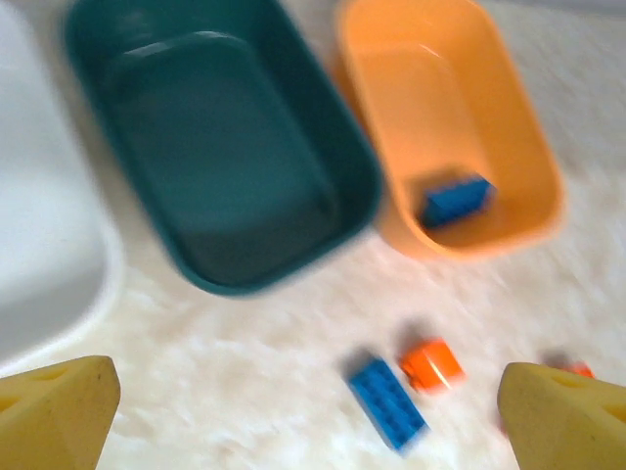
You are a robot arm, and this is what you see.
Distance of the white tub at (39, 225) from the lens? About 273 mm
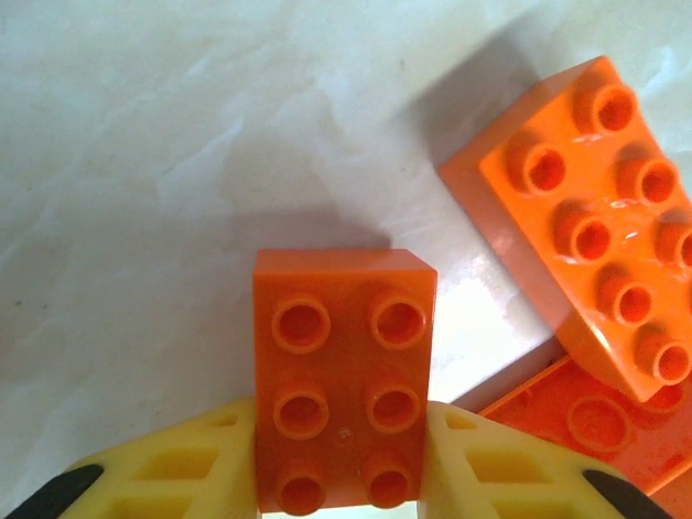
Distance of the spot at pixel (105, 44) from the lens? About 74 mm
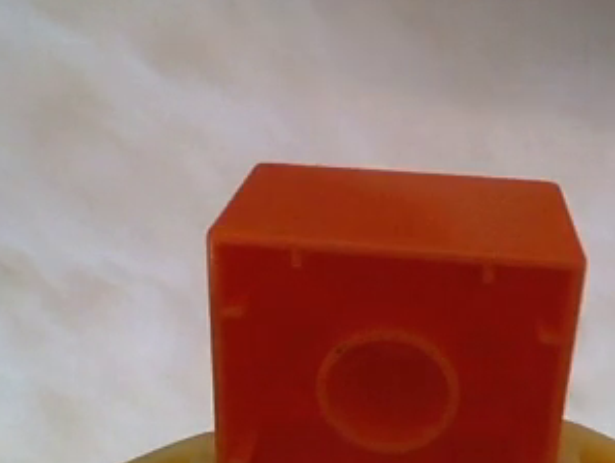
Distance of the orange brick at (395, 366) from the lens? About 61 mm
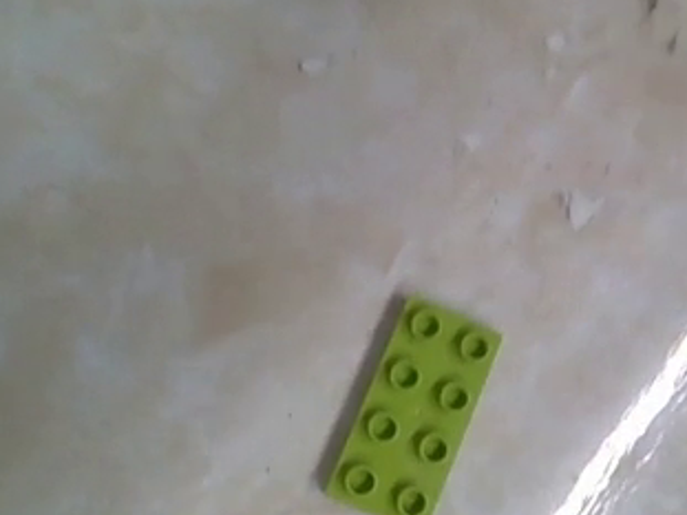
Distance of the lego at (416, 414) from the lens? About 253 mm
